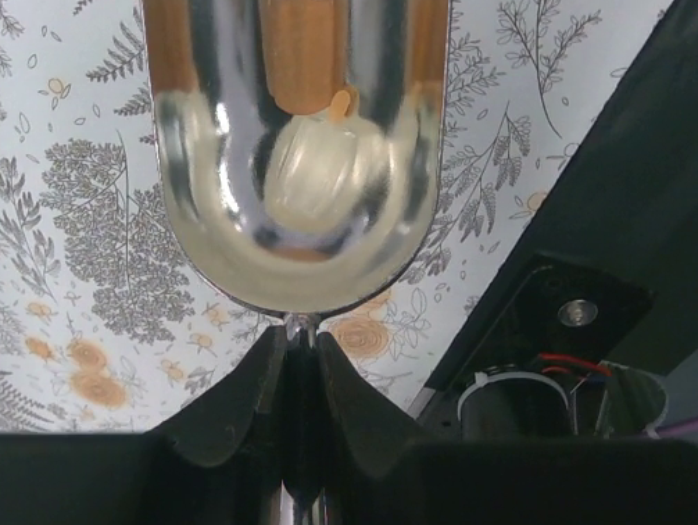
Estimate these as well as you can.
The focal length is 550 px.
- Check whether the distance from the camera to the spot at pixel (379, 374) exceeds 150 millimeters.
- yes
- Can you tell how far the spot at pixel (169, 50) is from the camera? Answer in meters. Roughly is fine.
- 0.11 meters
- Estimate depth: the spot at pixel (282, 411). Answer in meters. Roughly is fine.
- 0.11 meters
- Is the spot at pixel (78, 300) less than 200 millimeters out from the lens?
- no
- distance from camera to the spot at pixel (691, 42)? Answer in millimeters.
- 221 millimeters
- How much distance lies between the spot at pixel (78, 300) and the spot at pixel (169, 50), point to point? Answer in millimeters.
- 291 millimeters
